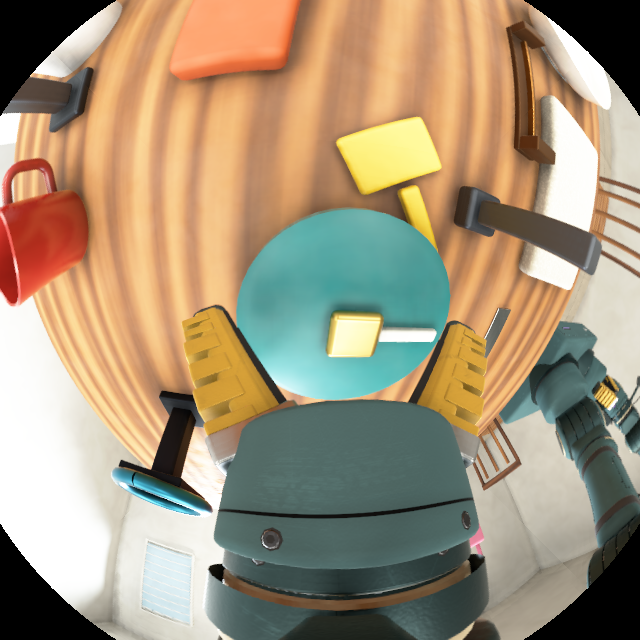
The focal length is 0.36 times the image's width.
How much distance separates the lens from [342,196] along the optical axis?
0.473 feet

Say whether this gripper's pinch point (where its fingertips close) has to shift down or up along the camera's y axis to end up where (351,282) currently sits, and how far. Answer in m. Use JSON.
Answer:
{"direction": "up", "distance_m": 0.032}

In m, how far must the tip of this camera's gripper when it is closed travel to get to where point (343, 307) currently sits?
0.033

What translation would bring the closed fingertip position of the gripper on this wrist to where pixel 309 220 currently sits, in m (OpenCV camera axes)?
(-0.015, -0.064, 0.001)

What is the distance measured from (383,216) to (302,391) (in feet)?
0.479

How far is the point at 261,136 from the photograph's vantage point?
4.55 inches

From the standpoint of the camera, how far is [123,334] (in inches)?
7.28

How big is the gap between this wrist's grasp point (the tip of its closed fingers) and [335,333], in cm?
2.6

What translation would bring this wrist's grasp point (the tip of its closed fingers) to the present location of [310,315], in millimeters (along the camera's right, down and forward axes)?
(-16, -12, 29)

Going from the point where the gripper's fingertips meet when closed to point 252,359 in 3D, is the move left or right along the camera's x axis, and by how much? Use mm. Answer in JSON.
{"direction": "left", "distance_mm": 34}

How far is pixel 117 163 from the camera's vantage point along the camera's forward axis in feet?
0.331

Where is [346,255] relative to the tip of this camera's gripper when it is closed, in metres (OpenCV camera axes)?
(0.006, -0.046, 0.010)

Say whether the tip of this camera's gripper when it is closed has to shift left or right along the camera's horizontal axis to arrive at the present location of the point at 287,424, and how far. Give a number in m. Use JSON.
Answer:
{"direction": "left", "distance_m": 0.016}

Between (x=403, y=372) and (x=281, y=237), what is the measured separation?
5.72 inches

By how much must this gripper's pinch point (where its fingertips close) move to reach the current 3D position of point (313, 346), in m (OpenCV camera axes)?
(-0.014, 0.010, 0.043)

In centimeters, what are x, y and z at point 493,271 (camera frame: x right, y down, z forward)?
(17.8, -5.0, 18.3)

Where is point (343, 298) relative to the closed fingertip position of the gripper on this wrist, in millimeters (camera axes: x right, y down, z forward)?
(5, -22, 25)

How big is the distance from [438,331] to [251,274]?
0.471ft

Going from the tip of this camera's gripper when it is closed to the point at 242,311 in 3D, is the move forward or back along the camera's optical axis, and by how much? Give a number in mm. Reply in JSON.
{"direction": "forward", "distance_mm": 25}

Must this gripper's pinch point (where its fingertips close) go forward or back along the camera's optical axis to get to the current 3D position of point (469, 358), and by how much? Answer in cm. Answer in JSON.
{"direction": "back", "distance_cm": 3.7}
